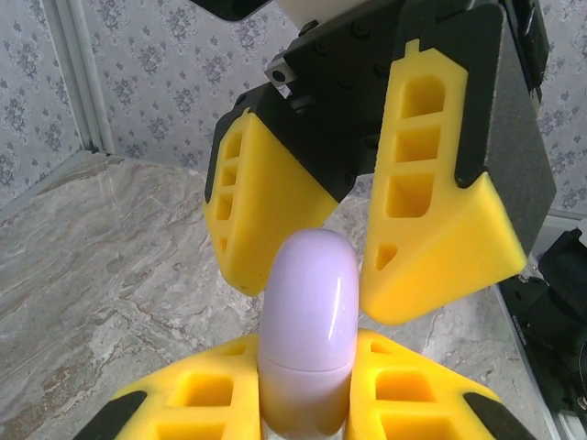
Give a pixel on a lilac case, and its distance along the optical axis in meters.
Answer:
(307, 303), 0.068 meters

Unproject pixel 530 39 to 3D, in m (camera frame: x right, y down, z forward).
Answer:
(0.063, -0.049, 0.097)

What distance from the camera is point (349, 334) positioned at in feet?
0.229

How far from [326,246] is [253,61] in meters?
0.603

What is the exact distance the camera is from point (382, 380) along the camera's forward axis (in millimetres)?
69

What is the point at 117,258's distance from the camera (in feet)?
1.554

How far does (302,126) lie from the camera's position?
14.8 centimetres

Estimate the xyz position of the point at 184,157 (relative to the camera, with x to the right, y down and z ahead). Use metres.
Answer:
(-0.232, -0.130, 0.738)

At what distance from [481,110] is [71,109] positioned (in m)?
0.770

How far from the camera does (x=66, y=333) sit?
383mm

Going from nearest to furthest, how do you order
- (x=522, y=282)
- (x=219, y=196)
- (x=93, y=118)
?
(x=219, y=196) → (x=522, y=282) → (x=93, y=118)

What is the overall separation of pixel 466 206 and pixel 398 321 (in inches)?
1.30

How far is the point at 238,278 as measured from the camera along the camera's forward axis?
12.3 cm

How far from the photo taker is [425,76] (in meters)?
0.084

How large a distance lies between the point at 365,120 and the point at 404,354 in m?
0.097

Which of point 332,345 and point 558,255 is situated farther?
point 558,255

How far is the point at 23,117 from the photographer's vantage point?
56.0cm

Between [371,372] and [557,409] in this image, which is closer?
[371,372]
